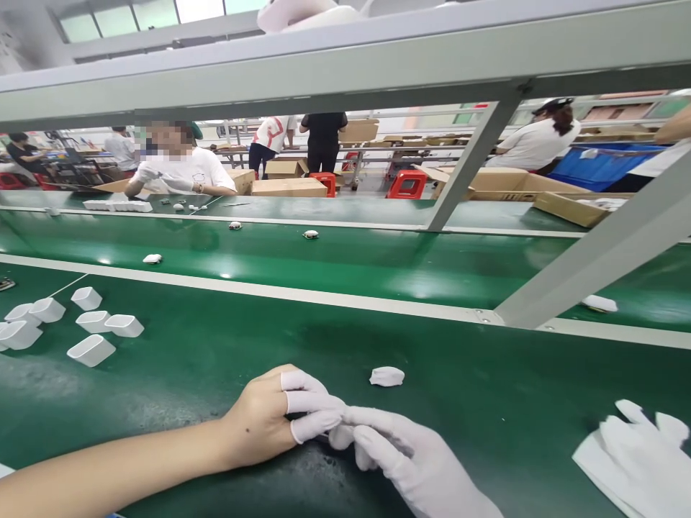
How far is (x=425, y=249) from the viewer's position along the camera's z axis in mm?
743

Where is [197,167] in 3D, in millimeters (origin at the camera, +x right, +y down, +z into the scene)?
(-718, -615, 978)

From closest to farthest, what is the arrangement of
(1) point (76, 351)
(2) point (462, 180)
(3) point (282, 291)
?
(1) point (76, 351), (3) point (282, 291), (2) point (462, 180)

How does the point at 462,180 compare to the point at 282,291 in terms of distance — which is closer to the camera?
the point at 282,291

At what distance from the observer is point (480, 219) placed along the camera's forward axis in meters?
1.002

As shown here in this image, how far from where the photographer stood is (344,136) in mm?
2841

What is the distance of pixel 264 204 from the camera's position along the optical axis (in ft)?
3.133

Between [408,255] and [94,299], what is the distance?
75.2cm

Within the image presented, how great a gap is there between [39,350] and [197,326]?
0.836 ft

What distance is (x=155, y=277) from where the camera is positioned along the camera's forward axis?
42.8 centimetres

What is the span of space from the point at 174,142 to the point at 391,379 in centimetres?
124.1

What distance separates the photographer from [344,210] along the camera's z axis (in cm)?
95.1

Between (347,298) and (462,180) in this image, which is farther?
(462,180)

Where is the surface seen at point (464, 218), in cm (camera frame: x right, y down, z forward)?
(38.4, -18.9, 99.4)

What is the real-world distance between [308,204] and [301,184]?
702mm

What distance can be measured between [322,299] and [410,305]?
163 millimetres

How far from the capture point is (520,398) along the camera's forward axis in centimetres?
36.9

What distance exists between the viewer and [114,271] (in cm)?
41.7

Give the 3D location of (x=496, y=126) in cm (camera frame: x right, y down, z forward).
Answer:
(30.3, -38.0, 63.7)

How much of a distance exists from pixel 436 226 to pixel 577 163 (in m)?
3.216

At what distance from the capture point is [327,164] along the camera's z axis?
9.672 feet

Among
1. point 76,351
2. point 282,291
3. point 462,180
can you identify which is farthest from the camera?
point 462,180
